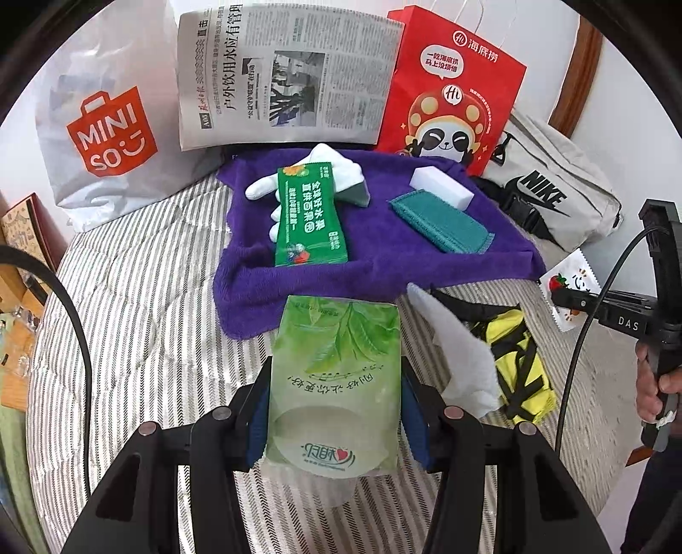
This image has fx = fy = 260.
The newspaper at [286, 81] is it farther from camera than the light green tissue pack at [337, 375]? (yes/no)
Yes.
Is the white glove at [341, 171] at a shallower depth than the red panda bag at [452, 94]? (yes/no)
Yes.
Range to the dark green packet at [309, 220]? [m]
Approx. 0.213 m.
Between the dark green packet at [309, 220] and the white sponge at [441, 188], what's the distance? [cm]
Approx. 20.9 cm.
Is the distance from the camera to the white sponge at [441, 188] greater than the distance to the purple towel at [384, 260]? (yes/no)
Yes.
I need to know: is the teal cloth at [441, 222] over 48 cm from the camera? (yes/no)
No.
